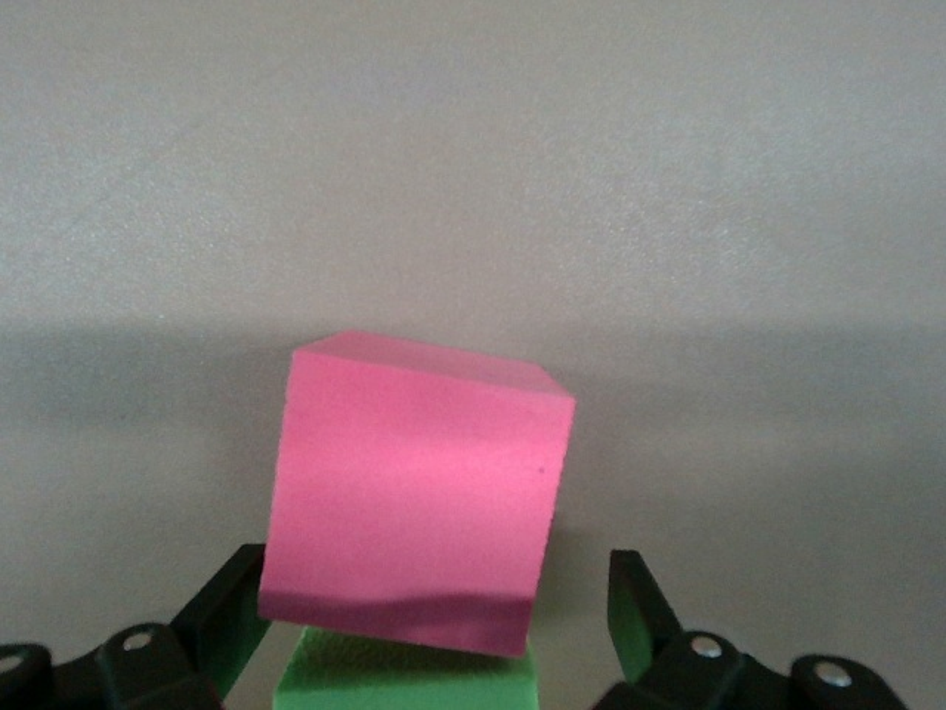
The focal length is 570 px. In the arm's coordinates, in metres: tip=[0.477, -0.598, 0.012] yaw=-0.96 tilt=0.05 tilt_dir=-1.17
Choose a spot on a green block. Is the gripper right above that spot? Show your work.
Green block: at (407, 679)
Where the gripper would land: (441, 578)
Offset right in the picture ≈ -0.008 m
Offset up in the picture ≈ -0.004 m
Picture right, in the arm's axes = (cos(yaw), sin(yaw)) = (cos(-0.96), sin(-0.96)) = (0.574, -0.819)
Picture up, in the arm's axes = (-sin(yaw), cos(yaw)) = (0.819, 0.574)
Move = offset right × picture right + offset up × picture up = -0.008 × (0.574, -0.819) + (-0.004) × (0.819, 0.574) = (-0.008, 0.004) m
Goal = tip + move = (0.477, -0.598) + (-0.008, 0.004) = (0.469, -0.594) m
Length of the move = √((-0.008)² + 0.004²) = 0.009 m
Lined up (within 0.02 m)? 0.009 < 0.02, so yes
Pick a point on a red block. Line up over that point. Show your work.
Red block: at (416, 502)
Where the gripper would land: (441, 578)
Offset right in the picture ≈ -0.004 m
Offset up in the picture ≈ 0.038 m
Picture right, in the arm's axes = (cos(yaw), sin(yaw)) = (cos(-0.96), sin(-0.96)) = (0.574, -0.819)
Picture up, in the arm's axes = (-sin(yaw), cos(yaw)) = (0.819, 0.574)
Move = offset right × picture right + offset up × picture up = -0.004 × (0.574, -0.819) + 0.038 × (0.819, 0.574) = (0.029, 0.025) m
Goal = tip + move = (0.477, -0.598) + (0.029, 0.025) = (0.506, -0.573) m
Length of the move = √(0.029² + 0.025²) = 0.038 m
Lined up before the move (within 0.02 m)? 0.038 ≥ 0.02, so no
